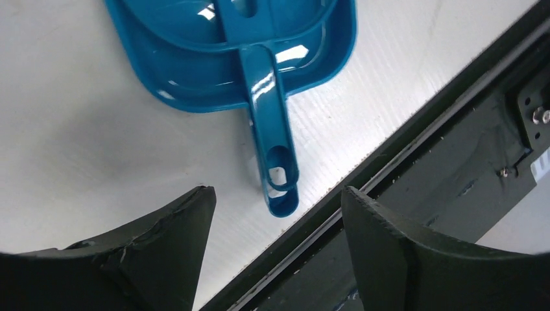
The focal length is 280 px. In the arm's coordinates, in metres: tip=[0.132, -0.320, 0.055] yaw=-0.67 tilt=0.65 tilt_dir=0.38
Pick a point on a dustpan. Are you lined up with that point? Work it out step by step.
Dustpan: at (226, 54)
Going straight down, the gripper lands at: (273, 186)
Offset right in the image ~ -0.020 m
Offset up in the image ~ 0.070 m
Image right, in the arm's axes = (cos(yaw), sin(yaw)) = (cos(-0.67), sin(-0.67)) = (0.784, -0.621)
Image up, in the arm's axes = (-sin(yaw), cos(yaw)) = (0.621, 0.784)
Move = offset right * image right + offset up * image up = -0.020 * (0.784, -0.621) + 0.070 * (0.621, 0.784) = (0.028, 0.067) m
Target = tip + move = (0.132, -0.320) + (0.028, 0.067) = (0.160, -0.253) m
Distance to move = sqrt(0.028**2 + 0.067**2) = 0.073 m
Lined up (within 0.02 m)? 0.073 >= 0.02, so no
